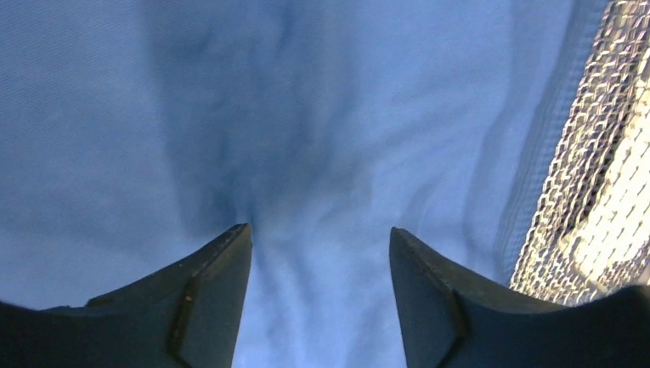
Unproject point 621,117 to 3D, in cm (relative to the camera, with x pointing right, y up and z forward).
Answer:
(15.2, 3.4, 18.7)

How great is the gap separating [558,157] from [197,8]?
18.1 centimetres

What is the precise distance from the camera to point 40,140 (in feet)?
0.39

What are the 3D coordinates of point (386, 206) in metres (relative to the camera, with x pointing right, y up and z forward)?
(0.028, -0.011, 0.171)

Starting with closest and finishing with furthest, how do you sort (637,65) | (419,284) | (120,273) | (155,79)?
(419,284) < (155,79) < (120,273) < (637,65)

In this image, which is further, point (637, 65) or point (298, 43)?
point (637, 65)

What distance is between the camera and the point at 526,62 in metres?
0.16

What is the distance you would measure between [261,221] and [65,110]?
7.9 centimetres

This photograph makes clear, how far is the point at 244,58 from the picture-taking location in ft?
0.41

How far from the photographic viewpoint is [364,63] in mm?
137

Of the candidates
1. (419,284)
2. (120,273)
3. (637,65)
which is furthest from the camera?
(637,65)

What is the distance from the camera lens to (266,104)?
0.14 meters

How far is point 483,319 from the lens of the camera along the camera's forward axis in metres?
0.06

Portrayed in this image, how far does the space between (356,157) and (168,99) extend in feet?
0.25

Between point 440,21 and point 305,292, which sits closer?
point 440,21

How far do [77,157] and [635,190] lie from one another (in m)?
0.27

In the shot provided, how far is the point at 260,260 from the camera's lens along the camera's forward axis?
0.17 metres

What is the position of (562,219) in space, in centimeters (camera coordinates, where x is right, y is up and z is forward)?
(13.8, -2.1, 21.1)

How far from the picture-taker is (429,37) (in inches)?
5.52

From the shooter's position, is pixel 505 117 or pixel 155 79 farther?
pixel 505 117

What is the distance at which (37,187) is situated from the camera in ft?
0.41

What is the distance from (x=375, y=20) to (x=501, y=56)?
0.06 meters

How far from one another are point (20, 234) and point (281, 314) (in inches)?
4.43
